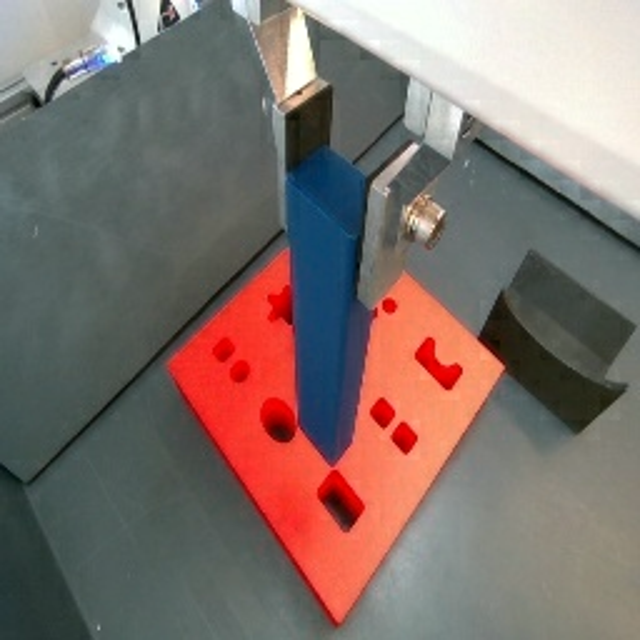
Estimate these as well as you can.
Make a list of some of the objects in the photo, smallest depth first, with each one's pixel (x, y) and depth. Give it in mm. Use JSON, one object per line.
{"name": "red board with holes", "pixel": [426, 376], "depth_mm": 364}
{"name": "black curved block", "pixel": [556, 338], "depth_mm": 431}

